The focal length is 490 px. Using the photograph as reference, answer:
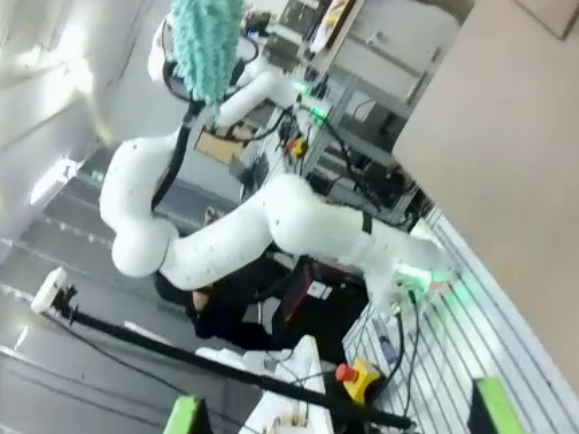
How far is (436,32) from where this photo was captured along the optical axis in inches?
110.41

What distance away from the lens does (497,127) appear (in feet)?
2.690

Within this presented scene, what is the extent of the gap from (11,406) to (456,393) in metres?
2.809

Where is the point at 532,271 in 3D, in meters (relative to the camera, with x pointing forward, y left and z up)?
(0.607, -0.332, -0.068)

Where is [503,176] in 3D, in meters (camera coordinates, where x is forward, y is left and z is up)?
(0.763, -0.356, 0.074)

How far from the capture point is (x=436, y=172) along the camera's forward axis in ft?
3.257

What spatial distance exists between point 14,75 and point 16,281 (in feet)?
5.081

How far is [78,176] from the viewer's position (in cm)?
480.5

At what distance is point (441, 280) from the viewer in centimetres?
87.7

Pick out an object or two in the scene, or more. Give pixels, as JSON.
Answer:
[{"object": "duster", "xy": [205, 8]}]

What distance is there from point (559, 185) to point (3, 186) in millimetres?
3665

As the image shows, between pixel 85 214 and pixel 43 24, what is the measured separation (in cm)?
200.3

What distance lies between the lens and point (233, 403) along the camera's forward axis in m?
3.267

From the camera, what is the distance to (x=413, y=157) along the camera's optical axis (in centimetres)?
112.5

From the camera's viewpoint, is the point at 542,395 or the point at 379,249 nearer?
the point at 542,395

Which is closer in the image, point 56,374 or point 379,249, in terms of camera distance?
point 379,249

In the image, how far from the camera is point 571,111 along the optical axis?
640mm

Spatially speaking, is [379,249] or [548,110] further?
[379,249]
